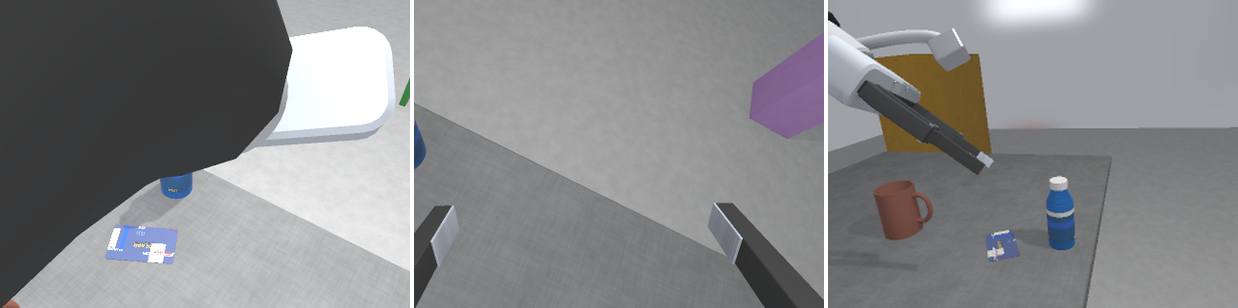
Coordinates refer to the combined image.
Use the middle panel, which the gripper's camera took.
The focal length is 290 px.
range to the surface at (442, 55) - 1.20 m
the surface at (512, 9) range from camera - 1.47 m
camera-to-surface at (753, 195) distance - 1.67 m
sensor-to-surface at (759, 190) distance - 1.70 m
